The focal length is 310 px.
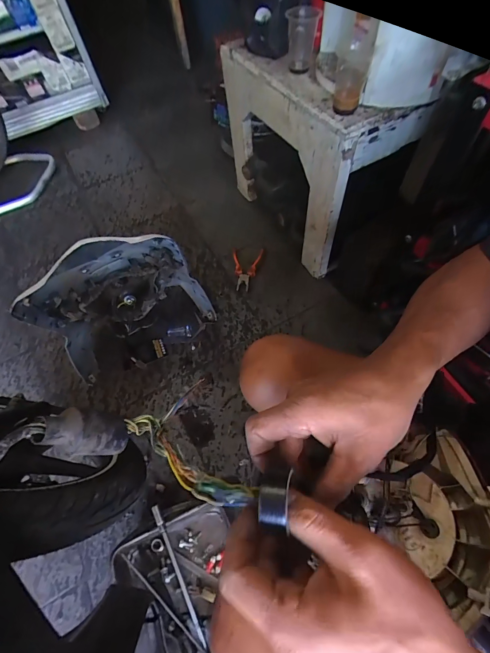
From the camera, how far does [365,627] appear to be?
0.150 metres

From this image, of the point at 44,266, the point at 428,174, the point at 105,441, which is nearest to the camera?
the point at 105,441

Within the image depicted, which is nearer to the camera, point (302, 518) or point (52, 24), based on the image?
point (302, 518)

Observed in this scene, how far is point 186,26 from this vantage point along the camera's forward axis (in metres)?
1.405

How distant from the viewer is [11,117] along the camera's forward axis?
4.076 feet

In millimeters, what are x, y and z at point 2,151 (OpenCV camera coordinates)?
(-908, -658, 1177)

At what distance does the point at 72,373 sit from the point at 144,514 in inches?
15.85

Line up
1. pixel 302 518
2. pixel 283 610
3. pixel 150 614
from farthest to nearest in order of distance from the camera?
pixel 150 614 > pixel 302 518 > pixel 283 610

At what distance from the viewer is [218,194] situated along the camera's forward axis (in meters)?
1.084

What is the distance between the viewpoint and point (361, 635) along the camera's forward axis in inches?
5.86

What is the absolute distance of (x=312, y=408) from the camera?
0.714ft

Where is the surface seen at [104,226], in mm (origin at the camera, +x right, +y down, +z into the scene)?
(-493, -348, 1098)

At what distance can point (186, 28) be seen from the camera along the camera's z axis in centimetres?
141.1

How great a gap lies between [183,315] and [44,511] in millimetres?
603

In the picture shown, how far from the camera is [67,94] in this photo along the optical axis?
1291mm

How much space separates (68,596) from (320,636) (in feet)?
2.338

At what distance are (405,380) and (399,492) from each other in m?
0.146

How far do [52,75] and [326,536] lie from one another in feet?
5.718

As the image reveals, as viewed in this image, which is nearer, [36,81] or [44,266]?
[44,266]

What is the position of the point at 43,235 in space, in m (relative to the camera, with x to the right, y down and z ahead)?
(-0.677, -0.306, 1.055)

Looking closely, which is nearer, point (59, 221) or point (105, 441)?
point (105, 441)

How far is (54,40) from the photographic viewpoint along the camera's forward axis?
1.212m

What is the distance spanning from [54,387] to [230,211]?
2.526 feet
